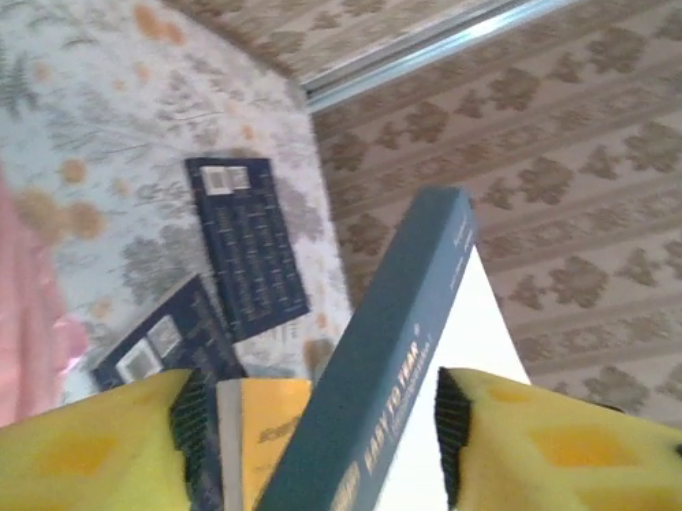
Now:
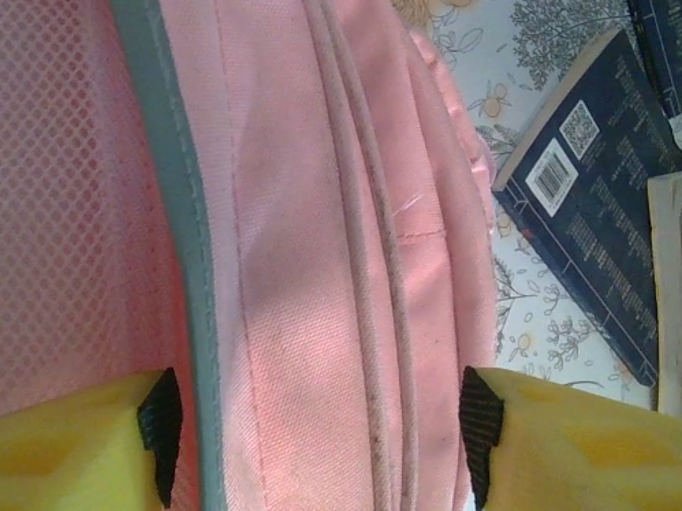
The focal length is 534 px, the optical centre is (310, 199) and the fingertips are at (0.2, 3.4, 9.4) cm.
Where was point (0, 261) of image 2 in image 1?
out of view
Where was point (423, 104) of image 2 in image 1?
[21, 271]
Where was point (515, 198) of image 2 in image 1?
[105, 378]
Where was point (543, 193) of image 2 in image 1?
[130, 376]
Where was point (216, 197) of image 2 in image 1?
out of view
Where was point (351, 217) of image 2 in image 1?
out of view
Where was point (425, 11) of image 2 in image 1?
[54, 235]
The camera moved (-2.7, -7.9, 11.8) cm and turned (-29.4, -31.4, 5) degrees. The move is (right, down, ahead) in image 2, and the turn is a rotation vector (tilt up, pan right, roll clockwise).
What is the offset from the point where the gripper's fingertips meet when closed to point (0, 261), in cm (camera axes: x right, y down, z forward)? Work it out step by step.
Match in image 1: out of view, so can't triangulate
Depth ≈ 8.8 cm
Right of the camera = (x − centre x) × depth ÷ focal length = (0 − 310) × 8.8 ÷ 534 = -5.1 cm
Down from the camera = (y − centre y) × depth ÷ focal length = (261 − 199) × 8.8 ÷ 534 = 1.0 cm
Offset = (right, down, depth) − fingertips = (-5.1, 1.0, 8.8) − (0.2, 3.4, 9.4) = (-5.3, -2.4, -0.6) cm
Would closing now pinch that exact spot? no
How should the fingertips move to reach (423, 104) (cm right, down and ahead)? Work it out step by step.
Match in image 1: (21, 271)
Lens distortion: small
Corrected for the turn = (21, 271) rotated by (29.4, 31.4, -5) degrees = (331, -1)
Parallax in y = -1 − 104 = -105 px
Pixels from centre = -1 − 199 = -200 px
Depth = (focal length × move down − pixels from centre × move ahead) ÷ parallax = (534 × (-7.9) − (-200) × 11.8) ÷ (-105) = (-4218.6 − (-2360)) ÷ (-105) = -1858.6 ÷ (-105) = 17.7 cm
Right of the camera = (x − centre x) × depth ÷ focal length = (423 − 310) × 17.7 ÷ 534 = 3.7 cm
Down from the camera = (y − centre y) × depth ÷ focal length = (104 − 199) × 17.7 ÷ 534 = -3.1 cm
Offset = (right, down, depth) − fingertips = (3.7, -3.1, 17.7) − (0.2, 3.4, 9.4) = (3.5, -6.5, 8.3) cm
Would closing now pinch that exact spot? no
